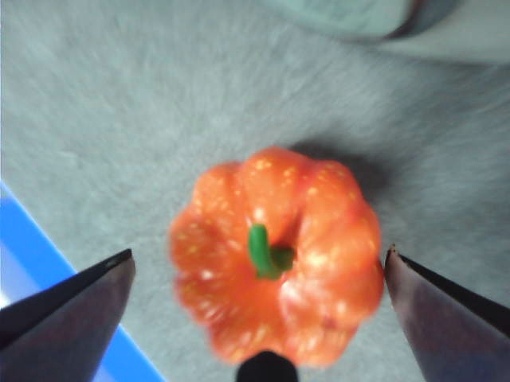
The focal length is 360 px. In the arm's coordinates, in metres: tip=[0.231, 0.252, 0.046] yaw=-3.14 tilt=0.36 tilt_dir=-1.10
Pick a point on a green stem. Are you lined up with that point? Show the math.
Green stem: at (264, 252)
Spot straight below the gripper: (260, 259)
Gap right in the image: about 0.005 m
Gap up in the image: about 0.008 m
Image right, in the arm's axes = (cos(yaw), sin(yaw)) = (cos(-3.14), sin(-3.14)) = (-1.000, -0.002)
Image up, in the arm's axes = (-sin(yaw), cos(yaw)) = (0.002, -1.000)
Move = gap right * image right + gap up * image up = 0.005 * (-1.000, -0.002) + 0.008 * (0.002, -1.000) = (-0.005, -0.008) m
Goal = tip + move = (0.231, 0.252) + (-0.005, -0.008) = (0.226, 0.244) m
Length of the move = sqrt((-0.005)^2 + (-0.008)^2) = 0.009 m
Lined up (within 0.02 m)? 0.009 < 0.02, so yes
